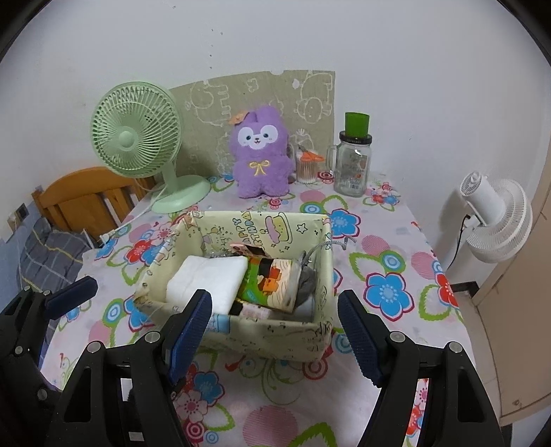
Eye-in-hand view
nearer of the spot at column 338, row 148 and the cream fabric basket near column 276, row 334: cream fabric basket near column 276, row 334
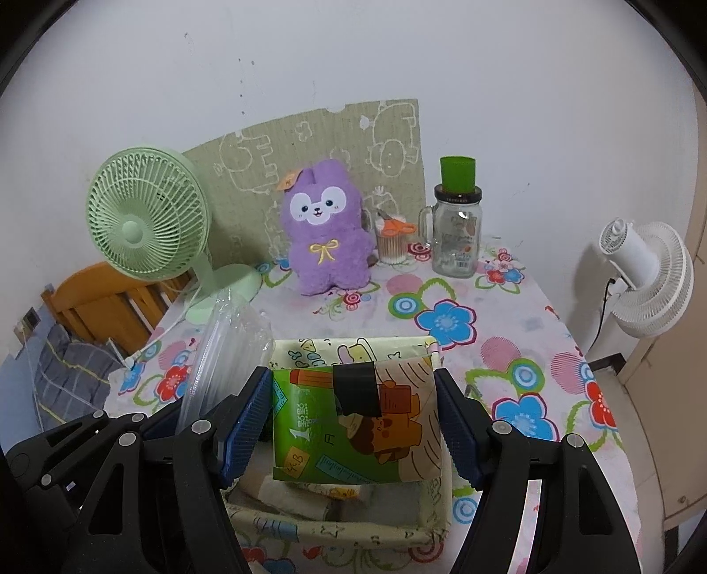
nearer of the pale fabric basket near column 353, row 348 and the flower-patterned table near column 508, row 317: pale fabric basket
